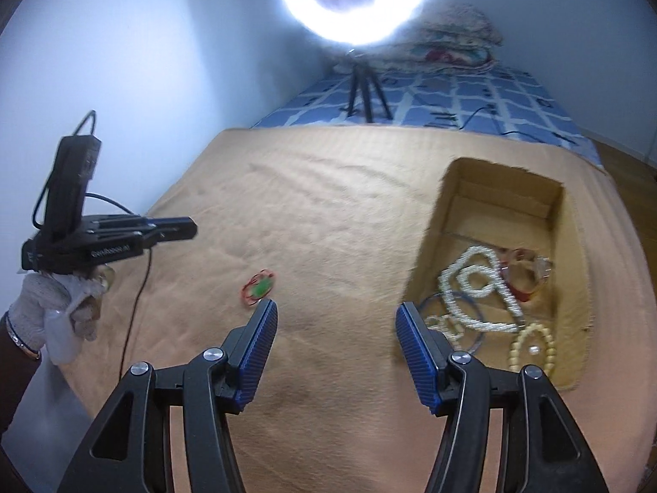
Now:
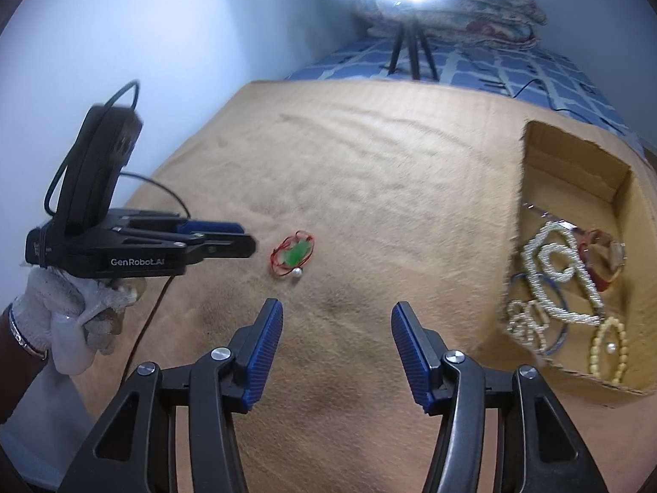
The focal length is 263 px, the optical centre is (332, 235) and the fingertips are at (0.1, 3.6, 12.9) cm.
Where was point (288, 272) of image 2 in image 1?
[255, 302]
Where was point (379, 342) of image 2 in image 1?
[322, 351]
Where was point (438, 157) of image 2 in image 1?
[378, 199]
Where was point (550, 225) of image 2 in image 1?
[473, 250]
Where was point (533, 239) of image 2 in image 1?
[454, 264]
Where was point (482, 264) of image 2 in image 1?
[406, 288]
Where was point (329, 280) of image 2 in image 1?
[285, 307]
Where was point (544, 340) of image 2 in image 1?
[458, 346]
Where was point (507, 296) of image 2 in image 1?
[423, 313]
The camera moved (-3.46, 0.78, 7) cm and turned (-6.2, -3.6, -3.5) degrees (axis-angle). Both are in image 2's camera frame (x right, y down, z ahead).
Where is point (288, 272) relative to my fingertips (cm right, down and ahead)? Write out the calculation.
Match in image 1: (255, 302)
Lens distortion: too large to triangulate
Depth by eye ≈ 23.3 cm
Right of the camera = (x - centre x) · depth / focal length = (288 - 332) · 23.3 / 263 = -3.9 cm
Down from the camera = (y - centre y) · depth / focal length = (272 - 235) · 23.3 / 263 = 3.3 cm
From the fingertips = (right, down, depth) - fingertips = (-3.9, 3.3, 23.3) - (0.1, 3.6, 12.9) = (-4.0, -0.3, 10.4) cm
Between the fingers? no
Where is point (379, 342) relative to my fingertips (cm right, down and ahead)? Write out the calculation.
Match in image 1: (322, 351)
Lens distortion: too large to triangulate
Depth by eye ≈ 17.9 cm
Right of the camera ≈ 3.4 cm
Down from the camera ≈ 7.8 cm
From the fingertips = (right, down, depth) - fingertips = (3.4, 7.8, 17.9) - (0.1, 3.6, 12.9) = (3.3, 4.2, 5.0) cm
Between the fingers? no
